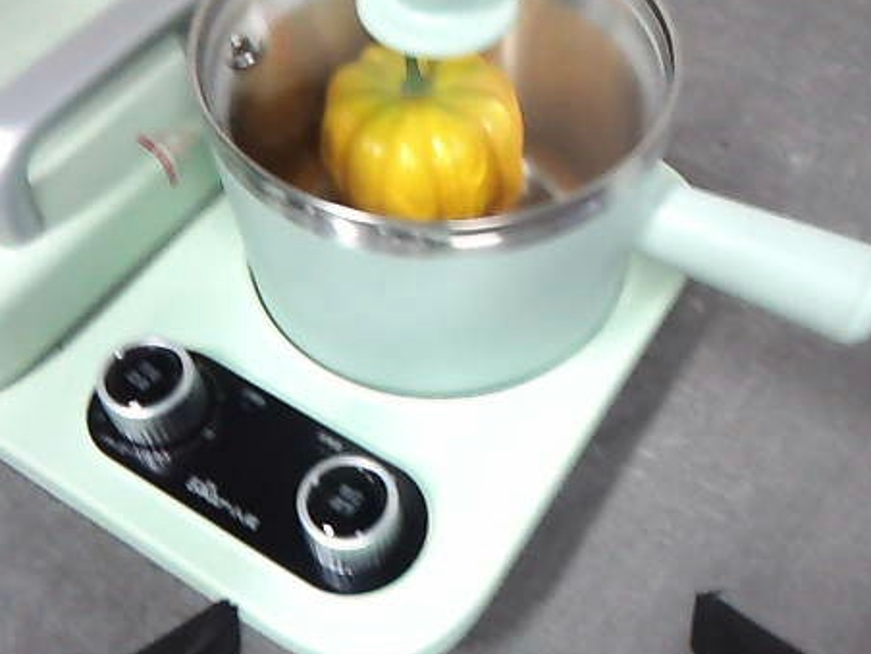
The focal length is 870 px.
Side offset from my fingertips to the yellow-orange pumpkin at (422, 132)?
Left: 1.5 cm.
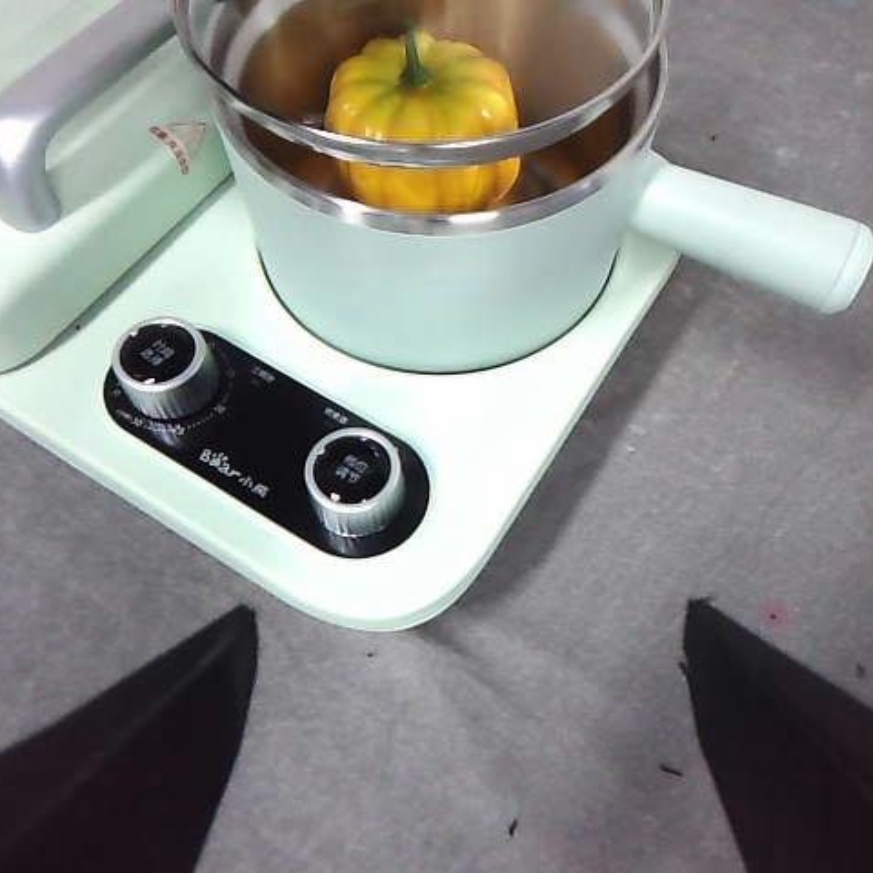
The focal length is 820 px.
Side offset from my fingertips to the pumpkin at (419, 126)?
Left: 1.9 cm.
